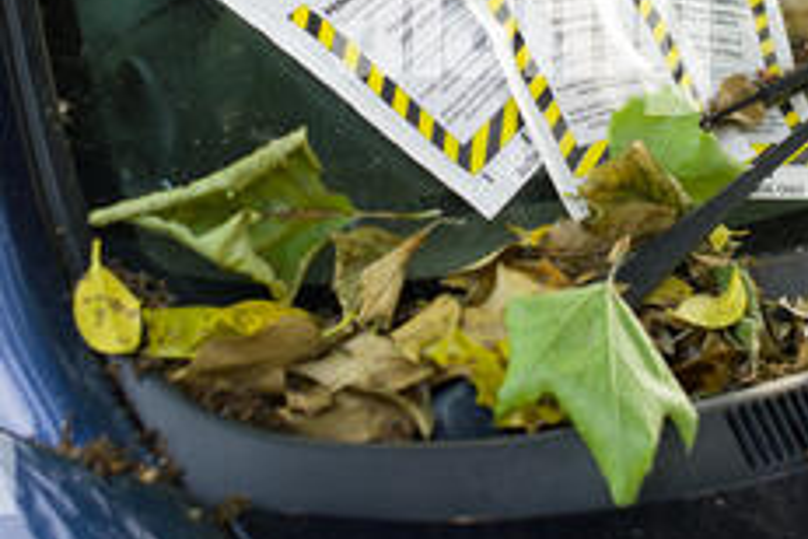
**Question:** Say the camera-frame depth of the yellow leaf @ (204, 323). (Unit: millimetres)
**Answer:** 1765 mm

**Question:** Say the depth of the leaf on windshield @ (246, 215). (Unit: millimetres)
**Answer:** 1838 mm

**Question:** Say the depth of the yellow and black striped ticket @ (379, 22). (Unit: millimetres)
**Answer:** 2008 mm

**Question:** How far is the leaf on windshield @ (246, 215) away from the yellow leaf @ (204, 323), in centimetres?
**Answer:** 10.2 cm

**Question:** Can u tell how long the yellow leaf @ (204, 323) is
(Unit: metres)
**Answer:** 0.099 m

